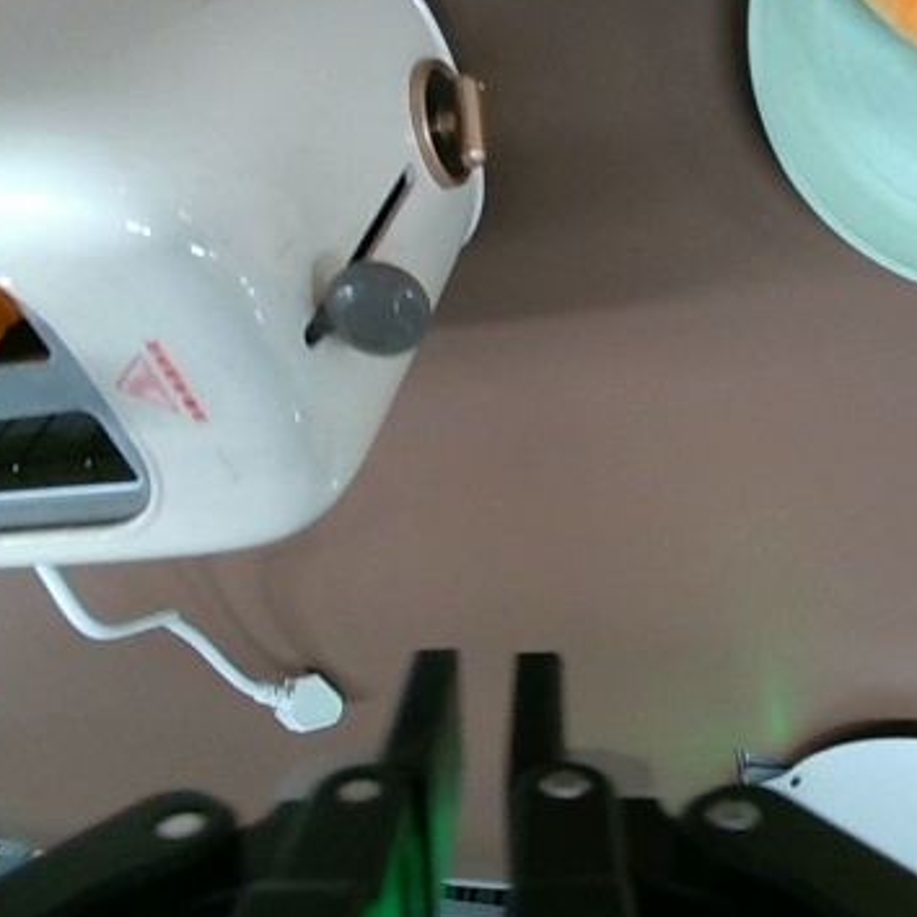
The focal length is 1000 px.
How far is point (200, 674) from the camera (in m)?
0.62
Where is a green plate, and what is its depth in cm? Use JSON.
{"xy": [827, 104], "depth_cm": 31.9}
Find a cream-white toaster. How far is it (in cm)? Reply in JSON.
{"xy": [154, 211], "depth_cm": 20.5}
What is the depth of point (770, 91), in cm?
30.6
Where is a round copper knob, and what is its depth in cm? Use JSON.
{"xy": [449, 125], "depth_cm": 30.5}
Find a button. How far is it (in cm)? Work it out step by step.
Location: (374, 304)
Edge pixels: (324, 299), (432, 317)
Apparent size = √((432 - 324)² + (317 - 299)²) = 109 px
Real size ≈ 2.4 cm
Distance = focal length · real size / apparent size = 1000 · 2.4 / 109 = 22.0 cm
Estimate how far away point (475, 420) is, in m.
0.45
